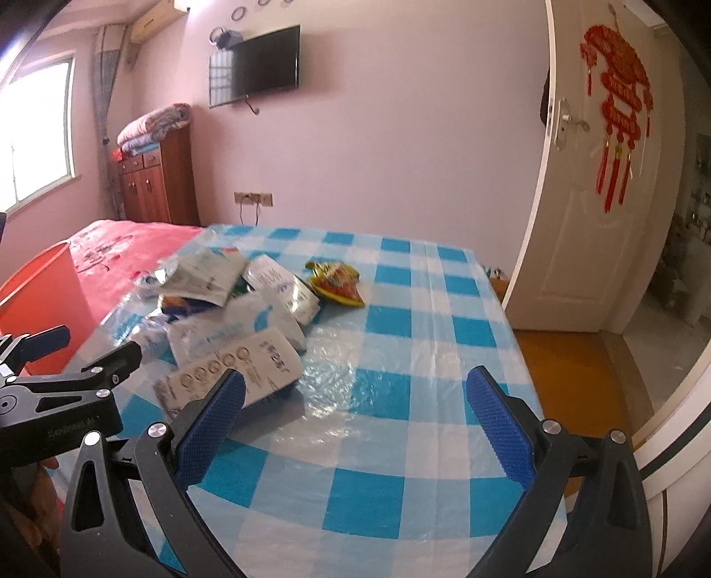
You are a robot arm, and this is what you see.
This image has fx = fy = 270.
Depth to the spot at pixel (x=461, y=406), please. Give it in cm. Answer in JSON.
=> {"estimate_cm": 23.7}
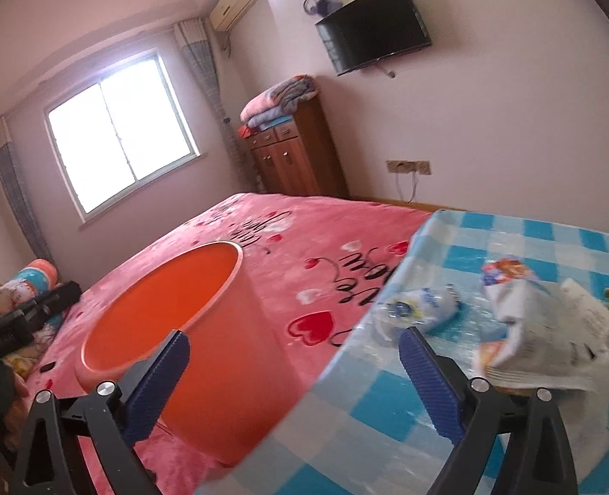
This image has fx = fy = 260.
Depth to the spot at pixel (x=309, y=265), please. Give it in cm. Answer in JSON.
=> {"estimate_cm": 65.2}
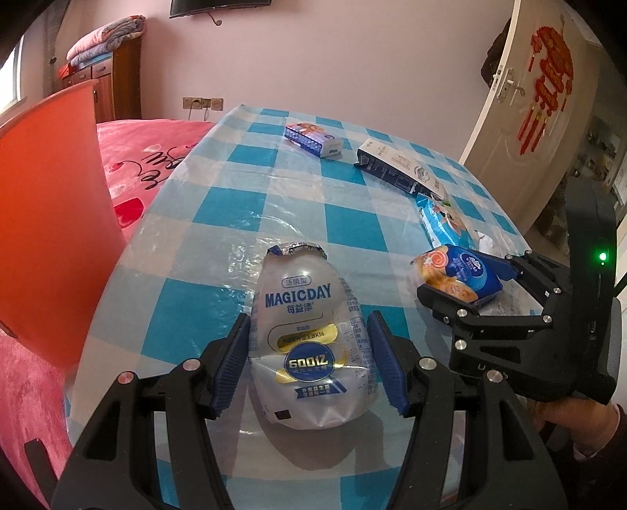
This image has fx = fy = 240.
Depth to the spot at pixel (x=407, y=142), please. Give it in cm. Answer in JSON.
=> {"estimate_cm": 49.7}
